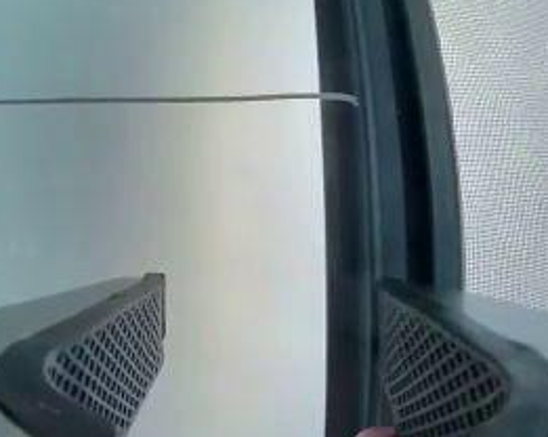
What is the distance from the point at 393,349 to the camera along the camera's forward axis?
0.347ft

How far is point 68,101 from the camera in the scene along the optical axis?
17.0 cm

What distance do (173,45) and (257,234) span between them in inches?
4.92

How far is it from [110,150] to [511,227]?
0.258 metres

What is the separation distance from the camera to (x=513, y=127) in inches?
7.23

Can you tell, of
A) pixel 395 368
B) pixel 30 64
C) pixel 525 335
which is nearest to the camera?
pixel 525 335

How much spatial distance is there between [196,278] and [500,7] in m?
0.288

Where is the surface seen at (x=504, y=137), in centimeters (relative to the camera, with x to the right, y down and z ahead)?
(15.7, -4.6, 18.4)

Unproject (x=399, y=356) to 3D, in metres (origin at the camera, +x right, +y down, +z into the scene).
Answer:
(0.040, 0.046, 0.102)

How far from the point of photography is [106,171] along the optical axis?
0.568 feet

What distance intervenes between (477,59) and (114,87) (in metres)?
0.246

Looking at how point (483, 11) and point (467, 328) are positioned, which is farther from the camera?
point (483, 11)

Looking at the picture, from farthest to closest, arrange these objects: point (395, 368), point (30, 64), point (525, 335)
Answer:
point (30, 64) → point (395, 368) → point (525, 335)

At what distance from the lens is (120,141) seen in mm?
172

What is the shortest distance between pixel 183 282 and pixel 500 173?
20.8 cm

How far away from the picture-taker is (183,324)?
18.9 cm

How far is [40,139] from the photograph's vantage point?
0.564 ft

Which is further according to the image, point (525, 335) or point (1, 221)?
point (1, 221)

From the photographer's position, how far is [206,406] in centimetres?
19.3

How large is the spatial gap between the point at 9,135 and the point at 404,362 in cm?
24.9

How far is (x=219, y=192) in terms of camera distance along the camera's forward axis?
0.567ft

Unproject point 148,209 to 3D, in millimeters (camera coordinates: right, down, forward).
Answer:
(-71, -3, 174)
